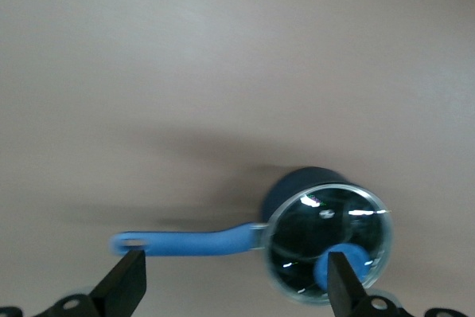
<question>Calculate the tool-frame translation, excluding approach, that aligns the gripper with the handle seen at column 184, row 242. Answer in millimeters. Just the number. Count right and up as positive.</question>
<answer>[-74, -72]</answer>
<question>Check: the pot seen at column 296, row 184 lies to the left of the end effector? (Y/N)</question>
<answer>N</answer>
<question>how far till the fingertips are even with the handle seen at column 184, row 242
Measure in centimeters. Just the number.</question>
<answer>18.5</answer>
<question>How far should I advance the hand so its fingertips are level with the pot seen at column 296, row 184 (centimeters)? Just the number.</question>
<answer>24.5</answer>
